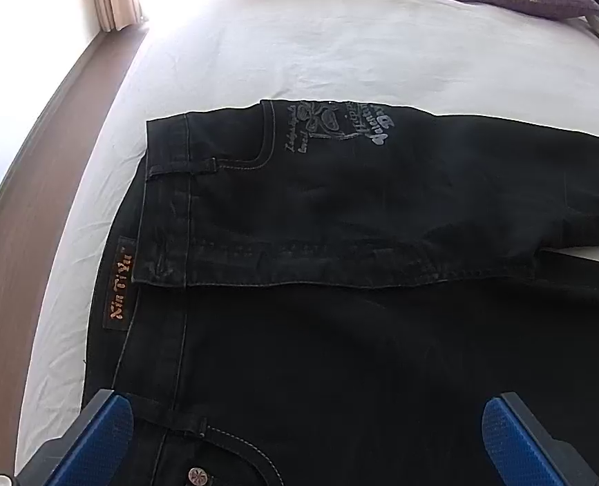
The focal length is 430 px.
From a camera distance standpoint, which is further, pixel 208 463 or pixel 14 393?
pixel 14 393

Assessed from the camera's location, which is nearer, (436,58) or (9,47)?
(436,58)

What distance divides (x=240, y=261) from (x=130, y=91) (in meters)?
0.32

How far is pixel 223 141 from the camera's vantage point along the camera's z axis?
35.8 centimetres

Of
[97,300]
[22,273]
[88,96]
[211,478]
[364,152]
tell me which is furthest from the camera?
[88,96]

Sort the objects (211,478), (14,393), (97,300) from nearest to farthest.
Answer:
(211,478) → (97,300) → (14,393)

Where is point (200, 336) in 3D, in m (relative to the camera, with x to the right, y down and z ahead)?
(-0.061, 0.057, 0.253)

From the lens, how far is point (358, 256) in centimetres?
29.7

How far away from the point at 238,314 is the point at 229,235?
6.2 cm

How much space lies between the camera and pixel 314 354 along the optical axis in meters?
0.25

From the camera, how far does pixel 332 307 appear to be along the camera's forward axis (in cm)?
27.0

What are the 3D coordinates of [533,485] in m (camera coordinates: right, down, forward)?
(0.052, 0.053, 0.074)

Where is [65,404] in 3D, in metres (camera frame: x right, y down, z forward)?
(-0.152, 0.101, 0.232)

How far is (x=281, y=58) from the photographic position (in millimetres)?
532

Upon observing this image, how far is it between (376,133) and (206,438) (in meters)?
0.31

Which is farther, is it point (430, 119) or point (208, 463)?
point (430, 119)

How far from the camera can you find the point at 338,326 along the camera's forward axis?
262 mm

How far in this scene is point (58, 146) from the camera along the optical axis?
1410 millimetres

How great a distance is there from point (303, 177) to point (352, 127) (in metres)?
0.09

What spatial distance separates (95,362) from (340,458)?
0.16m

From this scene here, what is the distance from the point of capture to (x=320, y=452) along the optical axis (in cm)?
21.5

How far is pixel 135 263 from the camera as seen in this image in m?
0.27

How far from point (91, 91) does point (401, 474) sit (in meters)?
1.93
